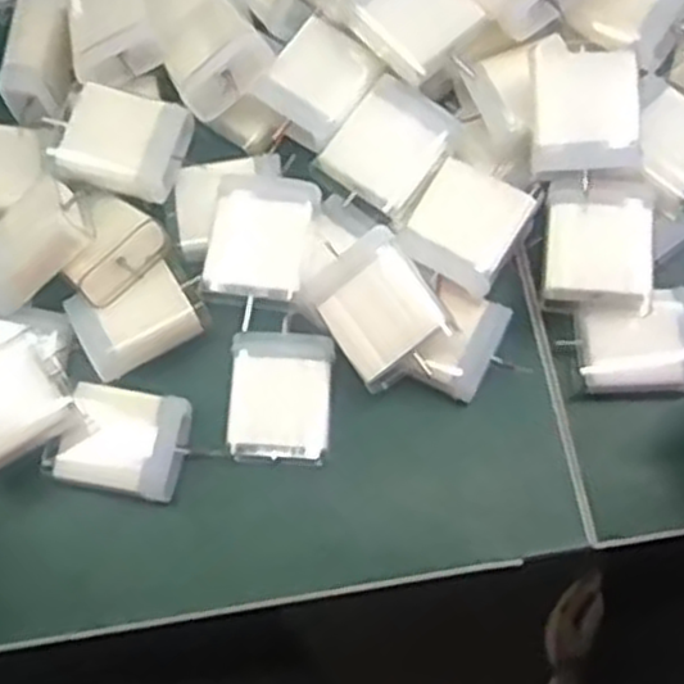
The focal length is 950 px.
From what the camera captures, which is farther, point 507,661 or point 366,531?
point 507,661

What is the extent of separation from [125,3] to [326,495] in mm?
228

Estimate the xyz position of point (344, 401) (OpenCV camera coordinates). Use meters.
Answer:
(0.001, 0.024, 0.392)

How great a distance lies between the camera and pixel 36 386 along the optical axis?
37.5 cm

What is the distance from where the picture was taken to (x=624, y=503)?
388 mm

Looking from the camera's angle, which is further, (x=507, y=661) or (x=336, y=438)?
(x=507, y=661)

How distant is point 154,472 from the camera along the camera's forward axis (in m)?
0.37

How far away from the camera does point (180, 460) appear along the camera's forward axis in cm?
37.8

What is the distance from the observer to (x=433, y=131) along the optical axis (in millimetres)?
390

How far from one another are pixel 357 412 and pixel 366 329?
0.138ft

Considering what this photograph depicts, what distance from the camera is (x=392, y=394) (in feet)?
1.29

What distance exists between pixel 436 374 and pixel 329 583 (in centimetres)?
9.4

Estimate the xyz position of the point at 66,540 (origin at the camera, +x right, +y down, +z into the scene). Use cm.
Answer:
(-11.4, 8.2, 38.9)

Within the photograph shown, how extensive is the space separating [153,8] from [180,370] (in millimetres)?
161

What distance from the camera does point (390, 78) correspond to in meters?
0.39

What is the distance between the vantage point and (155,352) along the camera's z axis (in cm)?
38.2

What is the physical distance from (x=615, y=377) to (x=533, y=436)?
4.0 cm

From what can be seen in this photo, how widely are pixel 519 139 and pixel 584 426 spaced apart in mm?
120

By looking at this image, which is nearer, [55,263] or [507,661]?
[55,263]

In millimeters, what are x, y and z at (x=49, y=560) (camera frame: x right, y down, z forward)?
(-121, 90, 388)

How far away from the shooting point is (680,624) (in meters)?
0.55
